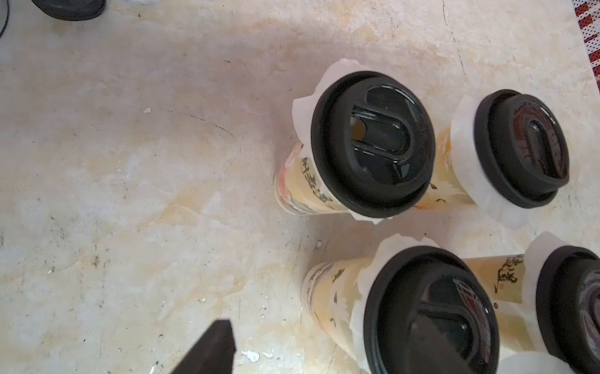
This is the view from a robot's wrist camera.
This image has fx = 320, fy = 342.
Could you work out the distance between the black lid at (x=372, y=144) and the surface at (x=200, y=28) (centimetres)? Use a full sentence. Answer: A straight line from the black lid at (x=372, y=144) to the surface at (x=200, y=28) would be 27.3 centimetres long.
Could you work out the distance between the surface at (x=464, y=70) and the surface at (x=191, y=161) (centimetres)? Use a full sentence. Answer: A straight line from the surface at (x=464, y=70) to the surface at (x=191, y=161) would be 42.5 centimetres long.
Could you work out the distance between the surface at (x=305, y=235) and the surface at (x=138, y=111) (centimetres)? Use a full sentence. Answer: A straight line from the surface at (x=305, y=235) to the surface at (x=138, y=111) would be 21.0 centimetres long.
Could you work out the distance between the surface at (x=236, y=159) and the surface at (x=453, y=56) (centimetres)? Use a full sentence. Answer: A straight line from the surface at (x=236, y=159) to the surface at (x=453, y=56) would be 37.3 centimetres long.
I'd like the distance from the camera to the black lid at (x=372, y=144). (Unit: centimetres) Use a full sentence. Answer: Relative to the camera, the black lid at (x=372, y=144) sits at a depth of 19.1 centimetres.
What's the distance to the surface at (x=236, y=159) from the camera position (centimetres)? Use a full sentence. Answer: From where the picture was taken, the surface at (x=236, y=159) is about 35.0 centimetres away.
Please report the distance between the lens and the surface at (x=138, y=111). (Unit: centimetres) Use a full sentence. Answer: The surface at (x=138, y=111) has a depth from the camera of 32.7 centimetres.
